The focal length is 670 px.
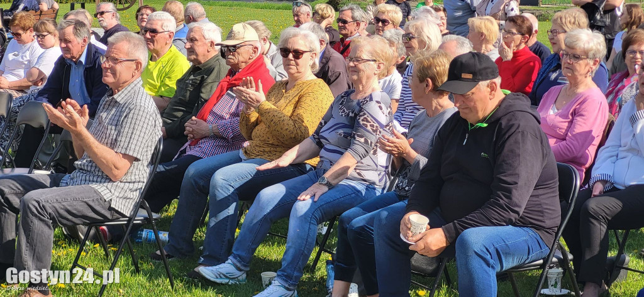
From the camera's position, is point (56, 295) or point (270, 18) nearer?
point (56, 295)

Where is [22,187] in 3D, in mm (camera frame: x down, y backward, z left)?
(257, -4402, 1971)

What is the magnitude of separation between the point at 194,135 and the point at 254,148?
66 cm

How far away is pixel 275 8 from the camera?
29.7m

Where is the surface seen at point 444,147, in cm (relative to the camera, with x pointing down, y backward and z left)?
(0, -360, -66)

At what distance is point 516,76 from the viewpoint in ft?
19.4

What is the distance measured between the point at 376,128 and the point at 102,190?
5.62ft

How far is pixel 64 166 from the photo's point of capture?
21.7ft

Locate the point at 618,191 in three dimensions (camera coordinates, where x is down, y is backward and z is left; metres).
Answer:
(0.26, -4.00, -1.78)

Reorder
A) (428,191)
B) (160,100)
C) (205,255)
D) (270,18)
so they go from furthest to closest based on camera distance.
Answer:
(270,18), (160,100), (205,255), (428,191)

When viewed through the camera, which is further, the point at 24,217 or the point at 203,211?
the point at 203,211

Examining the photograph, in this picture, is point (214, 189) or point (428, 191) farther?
point (214, 189)

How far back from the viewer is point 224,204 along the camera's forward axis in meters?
4.52

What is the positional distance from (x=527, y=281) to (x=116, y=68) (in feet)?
9.99

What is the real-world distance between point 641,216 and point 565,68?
111 cm

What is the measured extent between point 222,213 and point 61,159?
2575 millimetres

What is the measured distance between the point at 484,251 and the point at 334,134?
1.50 m

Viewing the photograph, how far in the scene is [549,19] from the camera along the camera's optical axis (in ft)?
78.5

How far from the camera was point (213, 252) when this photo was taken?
448 cm

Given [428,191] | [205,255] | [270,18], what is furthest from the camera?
[270,18]

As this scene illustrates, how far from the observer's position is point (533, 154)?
10.5 feet

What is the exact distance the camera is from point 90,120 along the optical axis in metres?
4.68

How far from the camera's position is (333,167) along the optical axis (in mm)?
4125
